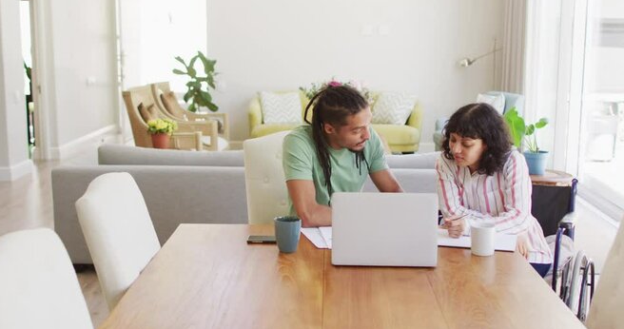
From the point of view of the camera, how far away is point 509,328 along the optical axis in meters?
1.61

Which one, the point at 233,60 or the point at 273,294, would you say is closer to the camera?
the point at 273,294

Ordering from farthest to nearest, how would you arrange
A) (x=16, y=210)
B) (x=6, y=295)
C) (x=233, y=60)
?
1. (x=233, y=60)
2. (x=16, y=210)
3. (x=6, y=295)

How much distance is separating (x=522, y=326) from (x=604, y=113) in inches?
201

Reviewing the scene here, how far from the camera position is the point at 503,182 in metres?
2.73

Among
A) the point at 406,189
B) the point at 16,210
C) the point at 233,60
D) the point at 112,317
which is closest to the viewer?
the point at 112,317

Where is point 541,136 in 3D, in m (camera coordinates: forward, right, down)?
(7.39, 2.19, -0.27)

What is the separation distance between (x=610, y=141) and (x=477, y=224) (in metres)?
4.13

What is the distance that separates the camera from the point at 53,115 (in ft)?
28.4

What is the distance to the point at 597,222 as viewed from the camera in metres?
5.63

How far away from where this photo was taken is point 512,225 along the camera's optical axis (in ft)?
8.71

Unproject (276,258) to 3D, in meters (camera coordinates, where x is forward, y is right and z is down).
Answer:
(2.11, -0.10, 0.26)

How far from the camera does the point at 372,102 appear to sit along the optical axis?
8775 millimetres

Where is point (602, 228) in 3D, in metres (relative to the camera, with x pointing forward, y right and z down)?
(5.41, 2.03, 0.45)

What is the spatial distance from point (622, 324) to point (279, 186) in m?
1.46

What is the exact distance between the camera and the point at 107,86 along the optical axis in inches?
431

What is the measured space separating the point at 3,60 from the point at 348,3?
154 inches

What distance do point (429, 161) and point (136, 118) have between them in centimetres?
354

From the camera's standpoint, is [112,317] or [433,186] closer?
[112,317]

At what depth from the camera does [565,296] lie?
237cm

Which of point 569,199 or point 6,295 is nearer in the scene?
point 6,295

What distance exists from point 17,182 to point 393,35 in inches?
176

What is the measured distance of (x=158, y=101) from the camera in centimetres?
805
